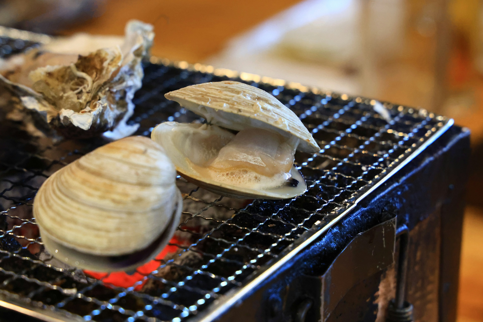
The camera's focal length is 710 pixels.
Operator: how wide the clam seen at (236, 141) is? (in metres)
Robot: 0.081 m
Operator: Could you estimate how far the clam seen at (236, 141) is from the camera? (in metres)
Robot: 0.374 m
Operator: What's the straight distance from the clam shell seen at (243, 109) over to the clam seen at (236, 141)? (in metres)
Robot: 0.033 m
Operator: Looking at this picture, how long is the clam shell seen at (243, 109)? (in metres)
Robot: 0.081 m
Operator: How far away does the clam shell seen at (243, 109) sit from the point where this was shot? (in metres)
Robot: 0.345 m
